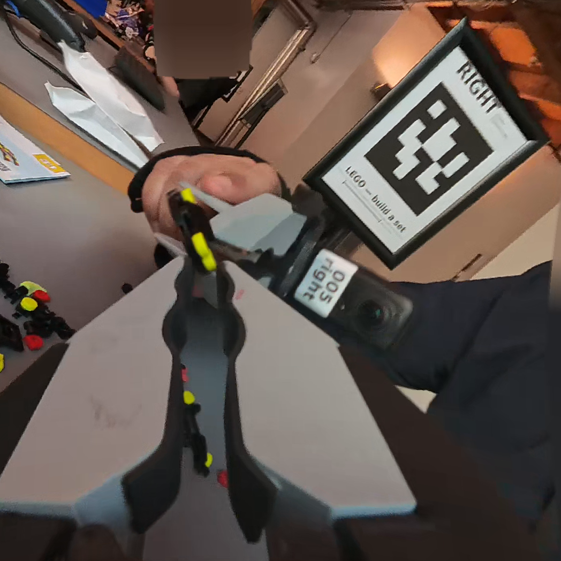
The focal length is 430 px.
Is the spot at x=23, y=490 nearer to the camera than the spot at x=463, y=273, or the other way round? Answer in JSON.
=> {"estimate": "spot at x=23, y=490"}
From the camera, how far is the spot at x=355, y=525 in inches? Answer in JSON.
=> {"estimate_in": 2.5}
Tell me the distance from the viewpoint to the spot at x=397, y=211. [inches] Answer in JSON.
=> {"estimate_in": 31.6}
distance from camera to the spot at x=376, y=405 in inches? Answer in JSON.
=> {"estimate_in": 3.3}
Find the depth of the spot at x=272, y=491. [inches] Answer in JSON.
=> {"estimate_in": 2.6}
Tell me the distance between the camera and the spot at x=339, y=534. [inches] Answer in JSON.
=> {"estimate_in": 2.4}
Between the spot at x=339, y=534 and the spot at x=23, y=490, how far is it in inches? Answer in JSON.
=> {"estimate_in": 1.9}
